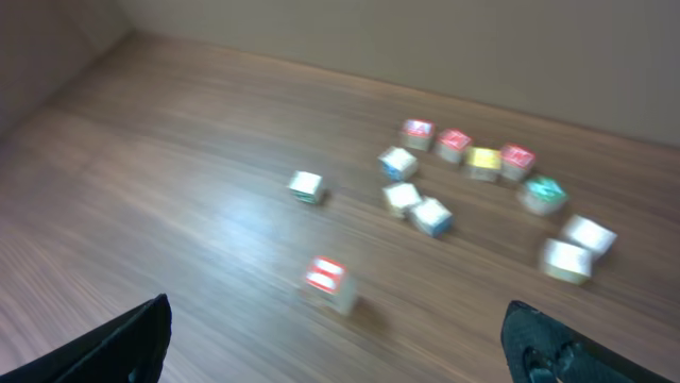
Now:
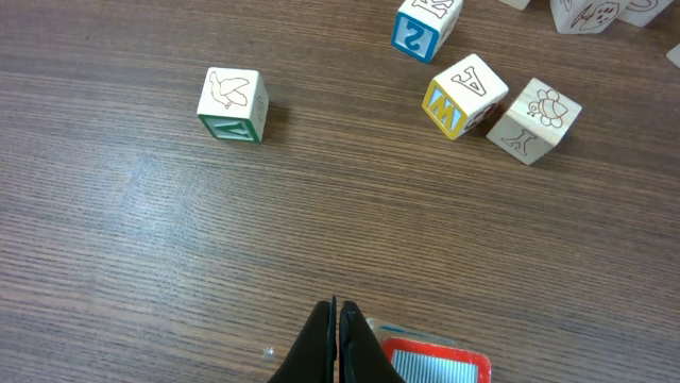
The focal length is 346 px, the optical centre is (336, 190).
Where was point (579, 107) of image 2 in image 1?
[448, 213]
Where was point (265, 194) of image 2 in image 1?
[311, 226]
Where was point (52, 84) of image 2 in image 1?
[241, 166]
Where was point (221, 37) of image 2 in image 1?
[312, 156]
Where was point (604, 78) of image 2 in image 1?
[486, 202]
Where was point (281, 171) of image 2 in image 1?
[320, 218]
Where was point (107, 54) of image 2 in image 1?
[264, 157]
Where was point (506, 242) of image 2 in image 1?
[408, 267]
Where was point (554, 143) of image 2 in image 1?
[431, 225]
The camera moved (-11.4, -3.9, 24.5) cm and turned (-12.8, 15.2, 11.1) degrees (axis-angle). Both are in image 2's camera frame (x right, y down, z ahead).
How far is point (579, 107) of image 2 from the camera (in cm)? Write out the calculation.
Same point in image 1: (448, 213)
Lens distortion: small
With the camera's turn undone = (448, 213) rotated by (12.8, -15.2, -11.1) degrees = (348, 123)
Parallax in x = 348 − 579 = -231 px
Pixels from centre = 348 − 336 = 12 px
Depth = (focal length × move right − pixels from centre × move ahead) ÷ parallax = (346 × (-11.4) − 12 × 24.5) ÷ (-231) = (-3944.4 − 294) ÷ (-231) = -4238.4 ÷ (-231) = 18.3 cm
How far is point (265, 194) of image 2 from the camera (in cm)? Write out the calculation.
Same point in image 1: (311, 226)
Lens distortion: small
With the camera's turn undone = (311, 226) rotated by (12.8, -15.2, -11.1) degrees = (215, 162)
Parallax in x = 215 − 265 = -50 px
Pixels from centre = 215 − 336 = -121 px
Depth = (focal length × move right − pixels from centre × move ahead) ÷ parallax = (346 × (-11.4) − (-121) × 24.5) ÷ (-50) = (-3944.4 − (-2964.5)) ÷ (-50) = -979.9 ÷ (-50) = 19.6 cm
